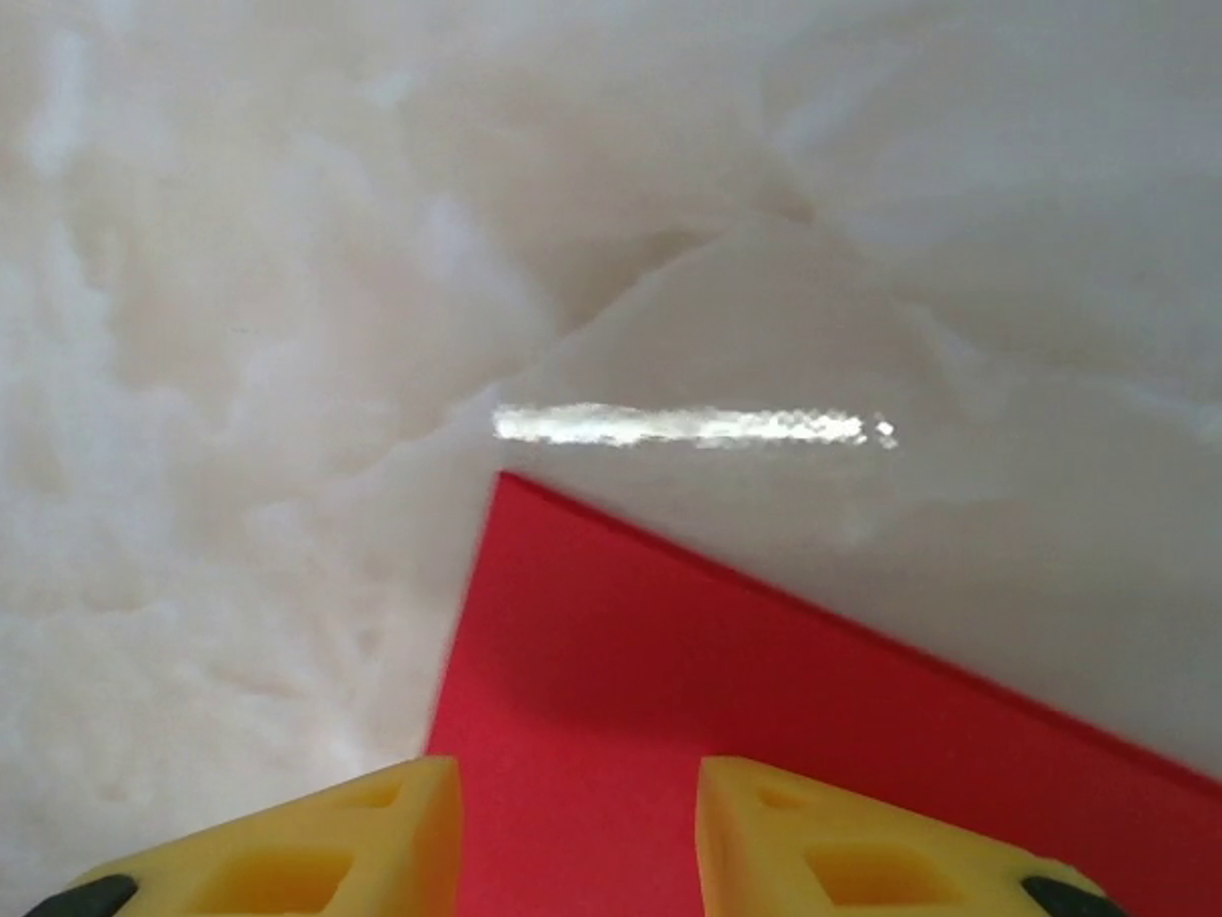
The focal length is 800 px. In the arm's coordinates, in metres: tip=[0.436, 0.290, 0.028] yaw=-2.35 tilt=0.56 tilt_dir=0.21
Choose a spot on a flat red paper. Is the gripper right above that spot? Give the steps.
Flat red paper: at (738, 689)
Spot straight below the gripper: (627, 746)
Offset right in the image ≈ 0.015 m
Offset up in the image ≈ 0.011 m
Image right, in the arm's axes = (cos(yaw), sin(yaw)) = (cos(-2.35), sin(-2.35)) = (-0.703, -0.711)
Image up, in the arm's axes = (-sin(yaw), cos(yaw)) = (0.711, -0.703)
Move = offset right × image right + offset up × image up = 0.015 × (-0.703, -0.711) + 0.011 × (0.711, -0.703) = (-0.003, -0.018) m
Goal = tip + move = (0.436, 0.290) + (-0.003, -0.018) = (0.433, 0.272) m
Length of the move = √((-0.003)² + (-0.018)²) = 0.018 m
Lined up (within 0.02 m)? 0.018 < 0.02, so yes
